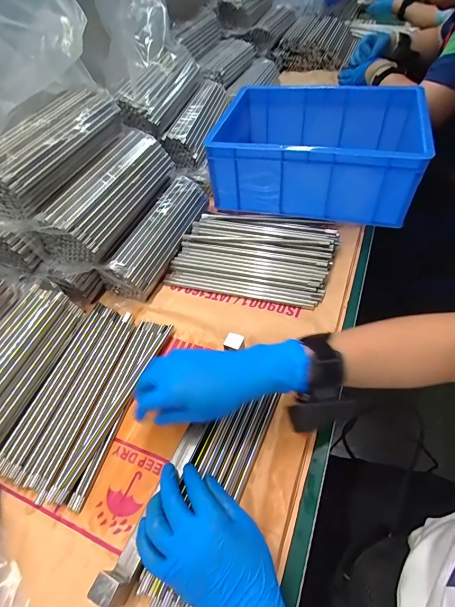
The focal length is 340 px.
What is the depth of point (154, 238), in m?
0.520
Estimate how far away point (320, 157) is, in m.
0.551
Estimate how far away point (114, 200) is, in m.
0.468
